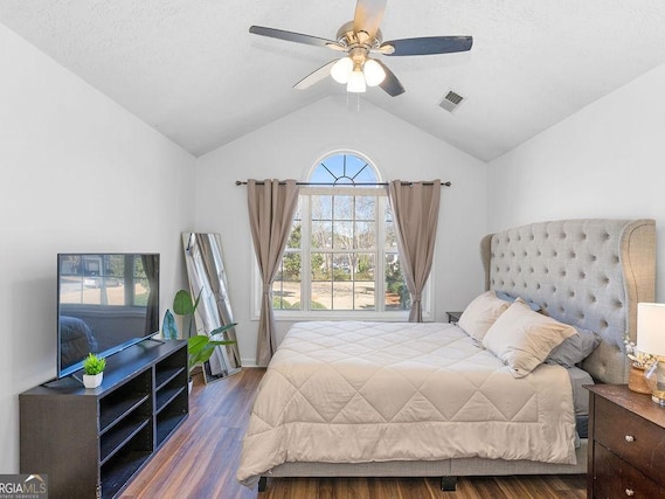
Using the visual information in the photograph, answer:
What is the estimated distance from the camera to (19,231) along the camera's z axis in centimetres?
199

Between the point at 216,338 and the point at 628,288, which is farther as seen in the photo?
the point at 216,338

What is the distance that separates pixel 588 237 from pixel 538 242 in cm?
64

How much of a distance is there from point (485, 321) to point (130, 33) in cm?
292

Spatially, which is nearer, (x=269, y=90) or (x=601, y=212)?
(x=601, y=212)

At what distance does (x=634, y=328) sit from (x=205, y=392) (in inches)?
132

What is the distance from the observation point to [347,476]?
220cm

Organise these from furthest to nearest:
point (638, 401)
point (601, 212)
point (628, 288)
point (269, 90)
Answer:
point (269, 90) > point (601, 212) > point (628, 288) > point (638, 401)

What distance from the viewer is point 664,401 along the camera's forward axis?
161 centimetres

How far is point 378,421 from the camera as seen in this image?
7.00ft

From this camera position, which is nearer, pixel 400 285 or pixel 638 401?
pixel 638 401

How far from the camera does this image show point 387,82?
2309mm

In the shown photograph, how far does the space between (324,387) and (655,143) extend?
224 centimetres

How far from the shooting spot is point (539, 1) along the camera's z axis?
1972mm

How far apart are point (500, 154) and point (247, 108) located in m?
2.61

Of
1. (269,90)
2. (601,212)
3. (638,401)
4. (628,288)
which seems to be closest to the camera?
(638,401)

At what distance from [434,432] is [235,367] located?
2697 millimetres

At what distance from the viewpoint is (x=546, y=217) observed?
315 centimetres

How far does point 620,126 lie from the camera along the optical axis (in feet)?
7.66

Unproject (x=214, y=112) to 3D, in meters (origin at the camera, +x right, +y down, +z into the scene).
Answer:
(-1.06, -1.23, 3.57)

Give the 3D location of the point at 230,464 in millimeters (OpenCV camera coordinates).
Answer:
(-627, 1332, 2454)

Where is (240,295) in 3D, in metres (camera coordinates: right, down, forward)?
(-1.03, 0.51, 4.45)

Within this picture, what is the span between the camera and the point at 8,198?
192cm
